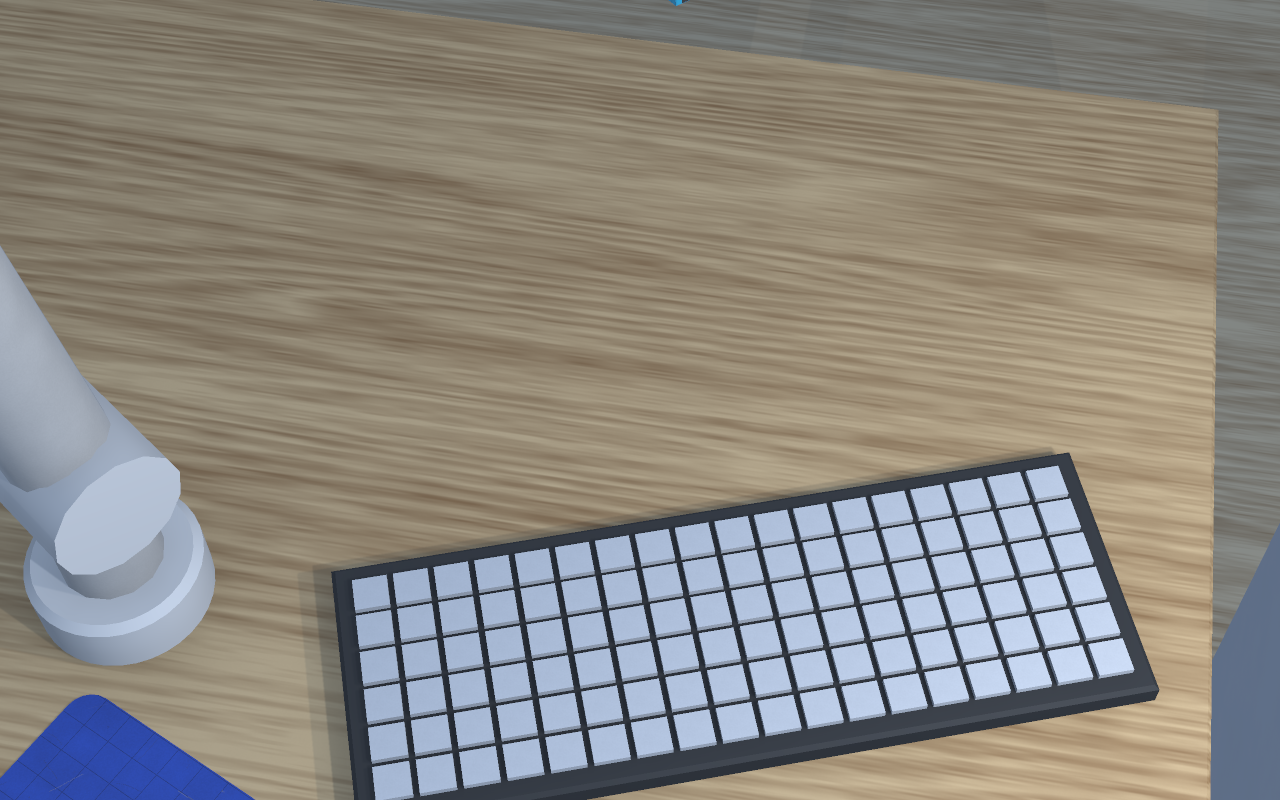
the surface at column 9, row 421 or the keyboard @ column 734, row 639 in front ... The surface at column 9, row 421.
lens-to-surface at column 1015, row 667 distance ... 85 centimetres.
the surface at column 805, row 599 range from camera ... 87 centimetres.
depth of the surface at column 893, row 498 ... 90 centimetres.
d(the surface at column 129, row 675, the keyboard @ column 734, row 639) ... 28 centimetres.
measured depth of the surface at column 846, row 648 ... 86 centimetres.
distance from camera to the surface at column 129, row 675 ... 87 centimetres.
